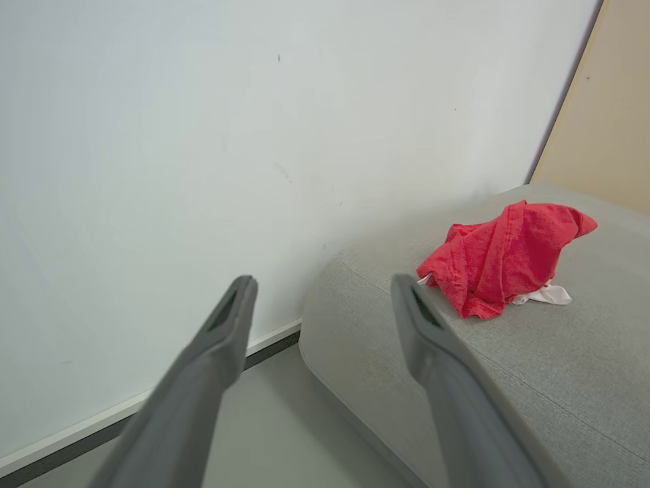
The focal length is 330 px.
What distance is there between the spot at pixel [318, 34] and the spot at pixel [30, 59]? (Unit: mm)

378

Tell me how far into the scene the spot at pixel [30, 59] sits, measured from the camera. (Unit: mm)

306

The spot at pixel [266, 187] to the spot at pixel [443, 194], how far? (Unit: mm)

674

What's the z-distance of the spot at pixel [266, 187] from the camera? (Unit: mm)

568

Estimate the camera's range to the spot at pixel [318, 34]. (Unit: mm)

518

